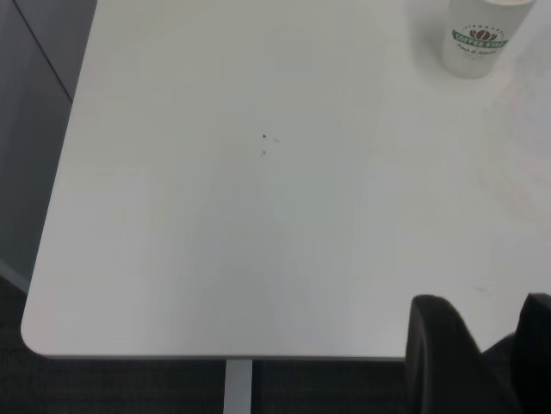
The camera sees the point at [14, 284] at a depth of 35.5 inches.
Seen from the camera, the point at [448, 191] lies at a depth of 21.5 inches.
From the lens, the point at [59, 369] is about 52.6 inches away.
